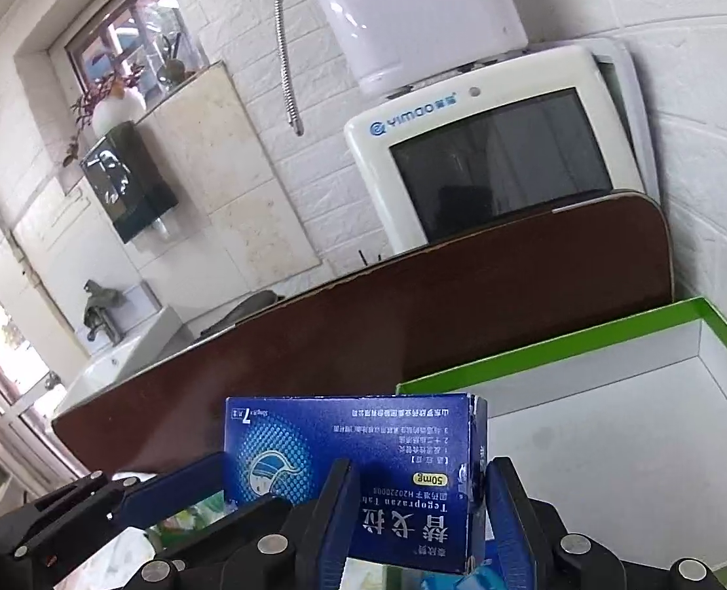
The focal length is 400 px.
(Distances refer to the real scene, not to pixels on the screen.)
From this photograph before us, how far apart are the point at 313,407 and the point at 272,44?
0.780m

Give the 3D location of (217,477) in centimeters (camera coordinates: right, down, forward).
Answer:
(-6.2, 7.1, 14.5)

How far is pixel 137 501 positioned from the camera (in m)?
0.124

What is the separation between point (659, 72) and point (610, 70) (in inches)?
1.87

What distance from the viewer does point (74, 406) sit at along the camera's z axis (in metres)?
0.452

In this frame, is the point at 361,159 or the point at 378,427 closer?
the point at 378,427

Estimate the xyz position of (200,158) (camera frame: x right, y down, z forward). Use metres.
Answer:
(-0.354, -0.302, 0.789)

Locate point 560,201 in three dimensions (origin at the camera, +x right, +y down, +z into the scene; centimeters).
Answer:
(14.2, -7.5, 26.9)

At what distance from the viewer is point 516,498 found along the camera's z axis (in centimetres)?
8.0

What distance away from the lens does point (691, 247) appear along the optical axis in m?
0.243

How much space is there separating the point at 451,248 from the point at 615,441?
0.193 m

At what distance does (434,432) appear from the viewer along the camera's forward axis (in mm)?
105

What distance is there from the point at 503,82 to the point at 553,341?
207 mm

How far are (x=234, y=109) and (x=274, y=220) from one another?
0.856 feet

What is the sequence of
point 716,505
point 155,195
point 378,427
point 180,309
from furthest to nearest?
point 180,309 → point 155,195 → point 716,505 → point 378,427

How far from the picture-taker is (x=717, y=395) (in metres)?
0.223

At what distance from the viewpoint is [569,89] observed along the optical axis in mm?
259

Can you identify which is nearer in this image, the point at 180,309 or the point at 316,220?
the point at 316,220

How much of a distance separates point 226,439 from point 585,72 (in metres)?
0.344

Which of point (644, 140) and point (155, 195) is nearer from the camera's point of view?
point (644, 140)

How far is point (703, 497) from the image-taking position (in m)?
0.171

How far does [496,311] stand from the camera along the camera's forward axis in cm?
29.1

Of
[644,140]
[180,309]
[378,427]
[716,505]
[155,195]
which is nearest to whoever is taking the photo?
[378,427]
